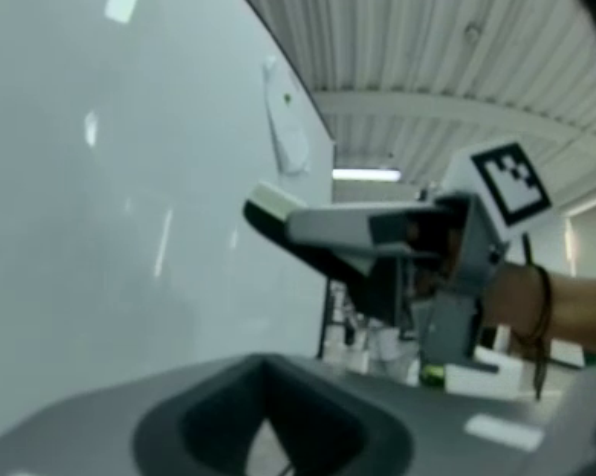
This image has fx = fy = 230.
<question>Quick one: depth of the eraser at column 271, row 218? No need to be exact.</question>
<answer>~18 centimetres.</answer>
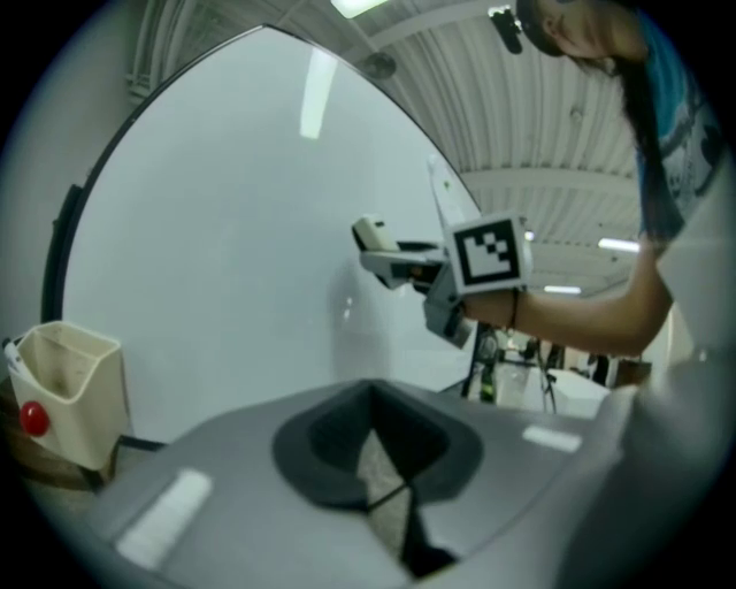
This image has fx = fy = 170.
<question>Quick one: depth of the eraser at column 375, row 238? No need to be exact.</question>
<answer>~23 centimetres.</answer>
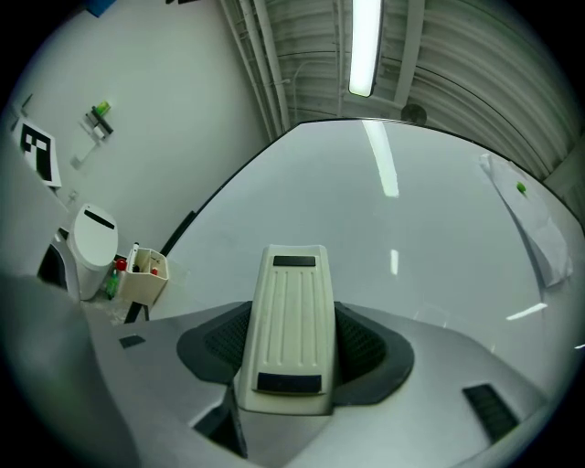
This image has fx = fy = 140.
<question>Quick one: depth of the spot at column 203, row 142? No need to be exact.</question>
<answer>~128 centimetres.</answer>
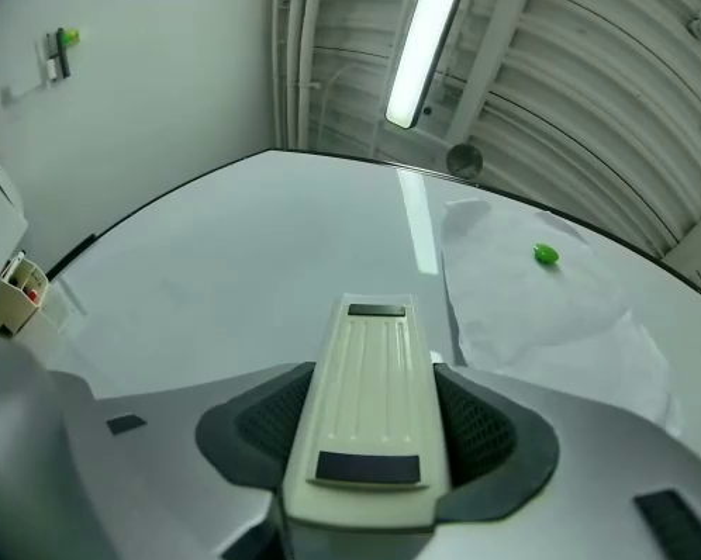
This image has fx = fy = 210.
<question>Quick one: depth of the green magnet at column 545, row 256? No need to be exact.</question>
<answer>~17 centimetres.</answer>
